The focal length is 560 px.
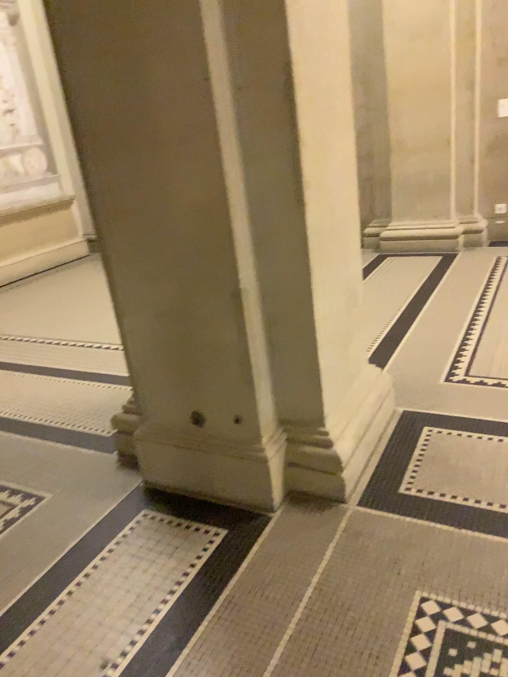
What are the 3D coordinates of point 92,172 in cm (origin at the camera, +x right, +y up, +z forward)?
(-54, 53, 188)

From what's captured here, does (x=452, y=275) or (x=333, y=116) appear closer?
(x=333, y=116)

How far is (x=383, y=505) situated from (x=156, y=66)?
1.63m

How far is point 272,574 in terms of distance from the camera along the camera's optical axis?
178 cm

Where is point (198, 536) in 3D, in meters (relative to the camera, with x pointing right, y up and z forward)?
(-0.19, -0.73, 1.98)

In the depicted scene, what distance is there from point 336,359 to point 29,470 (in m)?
1.50

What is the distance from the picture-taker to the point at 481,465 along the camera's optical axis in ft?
7.03

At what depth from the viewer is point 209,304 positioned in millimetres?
1879

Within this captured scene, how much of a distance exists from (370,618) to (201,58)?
1.66 meters

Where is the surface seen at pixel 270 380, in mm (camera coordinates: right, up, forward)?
(63, -183, 2059)

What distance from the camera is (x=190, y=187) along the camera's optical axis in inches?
68.5

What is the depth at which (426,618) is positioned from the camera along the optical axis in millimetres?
1545

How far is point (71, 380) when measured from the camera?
11.2 feet

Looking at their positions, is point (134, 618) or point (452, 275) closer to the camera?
point (134, 618)

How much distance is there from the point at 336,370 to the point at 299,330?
31 centimetres

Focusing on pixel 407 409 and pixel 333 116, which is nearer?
pixel 333 116

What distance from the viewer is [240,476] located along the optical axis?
2.05 m

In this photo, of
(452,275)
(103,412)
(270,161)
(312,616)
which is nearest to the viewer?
(312,616)

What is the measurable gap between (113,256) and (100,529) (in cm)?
101

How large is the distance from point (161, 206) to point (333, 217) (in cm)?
67

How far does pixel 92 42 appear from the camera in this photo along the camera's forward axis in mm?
1696

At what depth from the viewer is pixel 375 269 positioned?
16.2ft

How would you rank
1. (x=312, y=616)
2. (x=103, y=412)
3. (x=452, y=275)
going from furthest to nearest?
1. (x=452, y=275)
2. (x=103, y=412)
3. (x=312, y=616)
